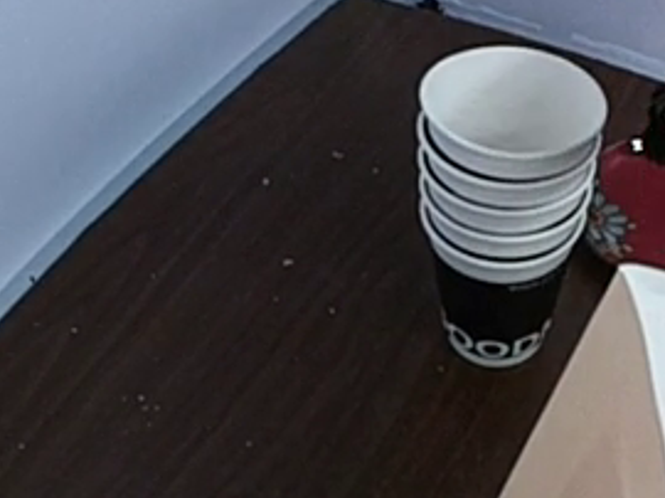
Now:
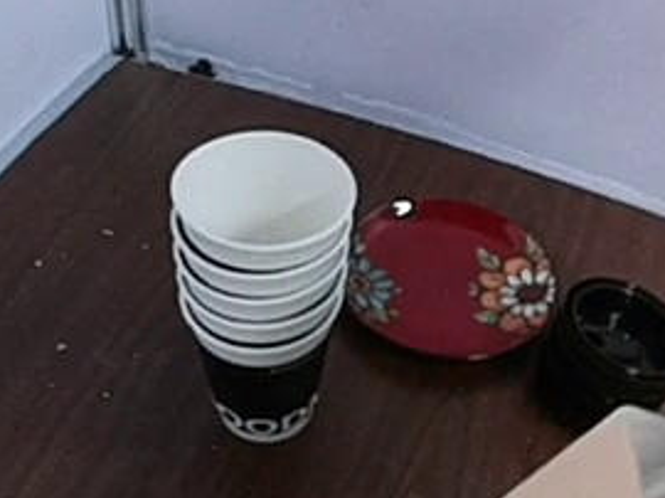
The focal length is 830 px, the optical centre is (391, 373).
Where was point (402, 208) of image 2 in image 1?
[636, 145]
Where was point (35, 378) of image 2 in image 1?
[260, 291]
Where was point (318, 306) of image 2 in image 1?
[562, 225]
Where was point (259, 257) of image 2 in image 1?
[507, 165]
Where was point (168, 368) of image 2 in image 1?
[396, 289]
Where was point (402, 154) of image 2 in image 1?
[634, 94]
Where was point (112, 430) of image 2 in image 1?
[336, 345]
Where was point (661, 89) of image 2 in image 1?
out of view
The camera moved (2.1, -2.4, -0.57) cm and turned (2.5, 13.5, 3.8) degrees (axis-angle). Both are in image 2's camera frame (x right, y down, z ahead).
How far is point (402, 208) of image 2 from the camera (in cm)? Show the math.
In image 1: (636, 145)
Lens distortion: too large to triangulate
Estimated depth ≈ 62.1 cm
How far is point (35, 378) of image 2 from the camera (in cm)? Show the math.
In image 1: (260, 291)
Lens distortion: too large to triangulate
Estimated depth ≈ 51.9 cm
